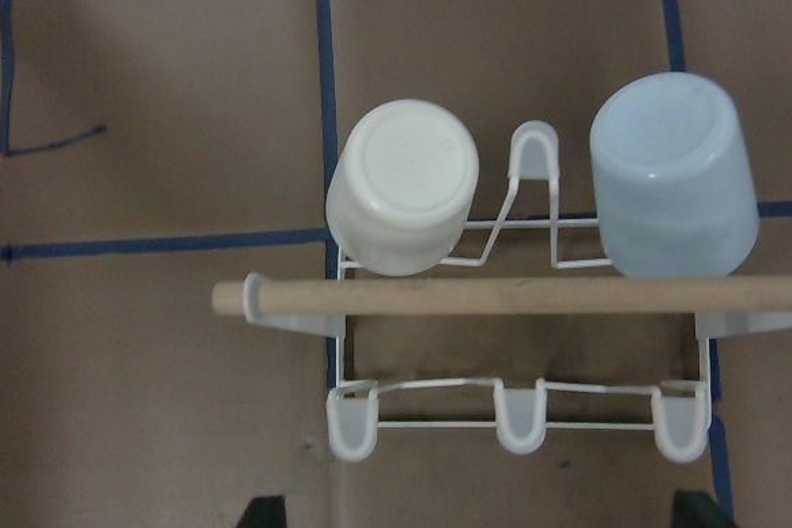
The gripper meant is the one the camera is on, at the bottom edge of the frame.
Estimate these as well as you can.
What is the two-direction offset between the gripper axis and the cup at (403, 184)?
0.9 inches to the left / 3.4 inches up
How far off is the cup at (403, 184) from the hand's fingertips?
5.8 inches
